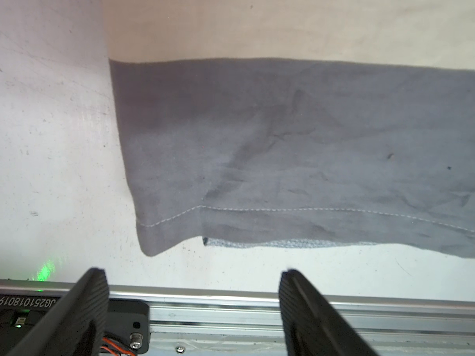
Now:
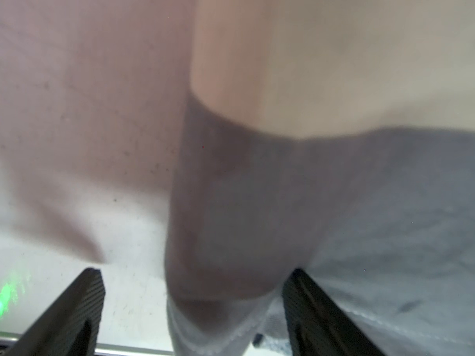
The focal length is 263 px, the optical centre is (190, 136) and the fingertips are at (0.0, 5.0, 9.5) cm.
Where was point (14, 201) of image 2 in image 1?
[52, 158]
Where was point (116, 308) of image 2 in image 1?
[121, 242]
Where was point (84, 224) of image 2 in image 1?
[91, 168]
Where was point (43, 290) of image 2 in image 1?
[74, 233]
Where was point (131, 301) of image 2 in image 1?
[130, 233]
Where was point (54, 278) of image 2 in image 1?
[80, 222]
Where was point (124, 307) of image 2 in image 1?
[126, 240]
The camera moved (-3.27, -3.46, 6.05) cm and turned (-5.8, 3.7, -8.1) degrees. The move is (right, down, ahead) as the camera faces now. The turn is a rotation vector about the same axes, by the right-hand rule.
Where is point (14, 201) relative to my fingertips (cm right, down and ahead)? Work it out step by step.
Same point in image 1: (52, 158)
Lens distortion: small
With the camera's turn undone = (52, 158) rotated by (5.8, -3.7, 8.1) degrees = (30, 110)
Parallax in y = 110 - 201 = -91 px
Pixels from centre = 110 - 136 = -26 px
Depth = (focal length * move down - pixels from centre * move ahead) / parallax = (263 * (-3.46) - (-26) * 6.05) / (-91) = (-909.98 - (-157.3)) / (-91) = -752.68 / (-91) = 8.3 cm
Right of the camera ~ -5.6 cm
Down from the camera ~ 1.9 cm
From the fingertips = (right, down, depth) - fingertips = (-5.6, 1.9, 8.3) - (0.0, 5.0, 9.5) = (-5.6, -3.1, -1.2) cm
Between the fingers? no
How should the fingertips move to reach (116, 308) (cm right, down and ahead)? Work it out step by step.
Same point in image 1: (121, 242)
Lens distortion: small
With the camera's turn undone = (121, 242) rotated by (5.8, -3.7, 8.1) degrees = (93, 202)
Parallax in y = 202 - 308 = -106 px
Pixels from centre = 202 - 136 = 66 px
Depth = (focal length * move down - pixels from centre * move ahead) / parallax = (263 * (-3.46) - 66 * 6.05) / (-106) = (-909.98 - 399.3) / (-106) = -1309.28 / (-106) = 12.4 cm
Right of the camera ~ -3.5 cm
Down from the camera ~ 7.6 cm
From the fingertips = (right, down, depth) - fingertips = (-3.5, 7.6, 12.4) - (0.0, 5.0, 9.5) = (-3.5, 2.6, 2.9) cm
Between the fingers? no
